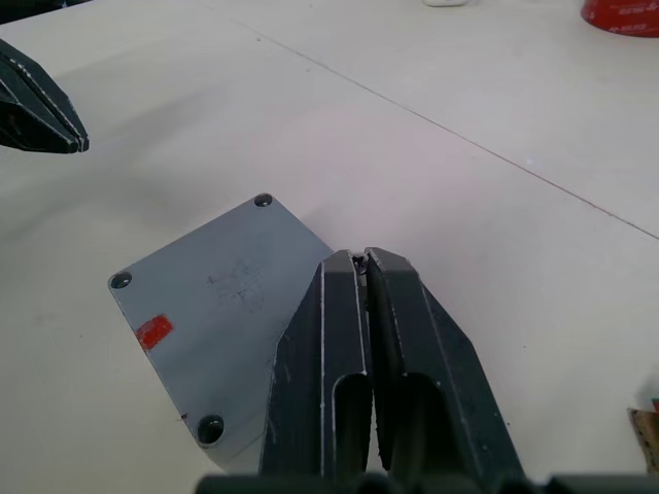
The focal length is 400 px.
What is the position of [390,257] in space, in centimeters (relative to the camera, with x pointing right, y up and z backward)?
(1.5, -0.4, -9.9)

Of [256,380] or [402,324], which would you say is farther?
[256,380]

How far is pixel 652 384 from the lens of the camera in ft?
0.510

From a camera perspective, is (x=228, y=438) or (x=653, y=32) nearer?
(x=228, y=438)

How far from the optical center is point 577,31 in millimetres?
363

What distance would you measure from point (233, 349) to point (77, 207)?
0.190 m

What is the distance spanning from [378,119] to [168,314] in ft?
0.703

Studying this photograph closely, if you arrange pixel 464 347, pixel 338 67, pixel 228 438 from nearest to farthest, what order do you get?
pixel 464 347, pixel 228 438, pixel 338 67

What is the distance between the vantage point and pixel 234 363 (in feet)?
0.373

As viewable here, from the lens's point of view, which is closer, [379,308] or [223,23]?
[379,308]

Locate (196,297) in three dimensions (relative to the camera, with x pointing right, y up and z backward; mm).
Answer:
(-42, -18, -127)

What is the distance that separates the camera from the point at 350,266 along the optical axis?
0.094 m

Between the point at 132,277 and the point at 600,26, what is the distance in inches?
17.57

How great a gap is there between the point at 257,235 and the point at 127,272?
0.045 meters

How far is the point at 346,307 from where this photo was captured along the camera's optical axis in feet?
0.234

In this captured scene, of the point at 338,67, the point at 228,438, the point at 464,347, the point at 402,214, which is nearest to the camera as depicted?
the point at 464,347

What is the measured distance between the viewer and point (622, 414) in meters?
0.149

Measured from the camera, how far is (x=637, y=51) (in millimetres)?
330

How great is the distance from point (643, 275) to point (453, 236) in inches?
3.49

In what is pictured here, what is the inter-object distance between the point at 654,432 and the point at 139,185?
0.934 feet

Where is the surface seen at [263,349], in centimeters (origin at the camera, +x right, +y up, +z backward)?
(-1.9, -3.1, -11.6)

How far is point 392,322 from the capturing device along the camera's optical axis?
2.67 inches

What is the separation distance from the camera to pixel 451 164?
249 millimetres
